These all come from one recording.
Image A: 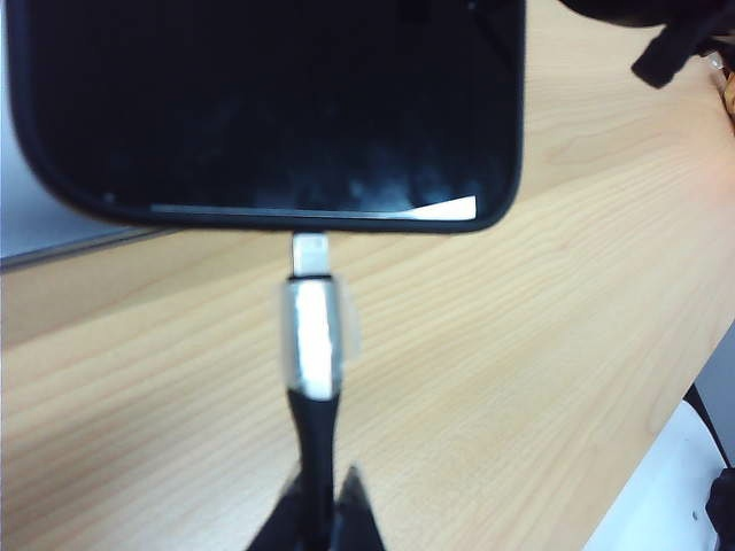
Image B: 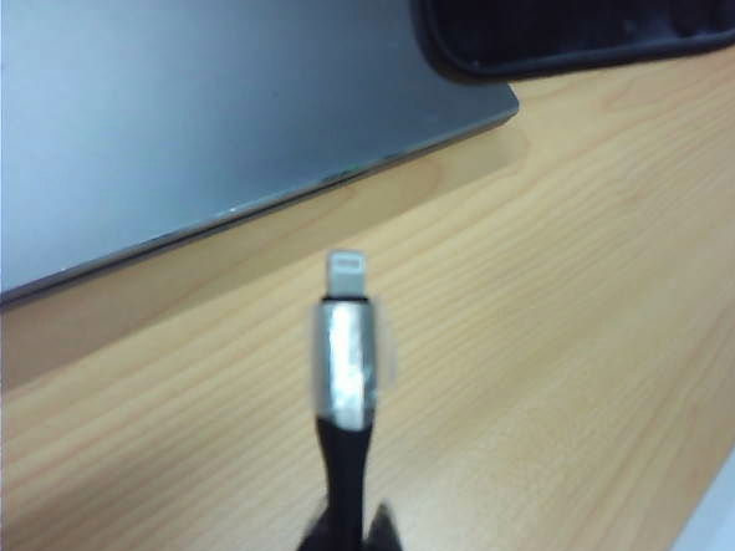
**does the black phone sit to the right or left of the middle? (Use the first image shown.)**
Left.

